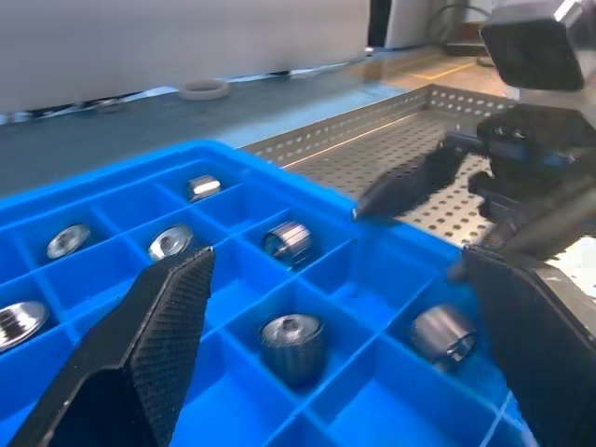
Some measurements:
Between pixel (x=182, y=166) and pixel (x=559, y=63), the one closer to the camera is pixel (x=559, y=63).
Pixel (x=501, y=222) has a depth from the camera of 17 cm.
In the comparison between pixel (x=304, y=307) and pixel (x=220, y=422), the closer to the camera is pixel (x=220, y=422).
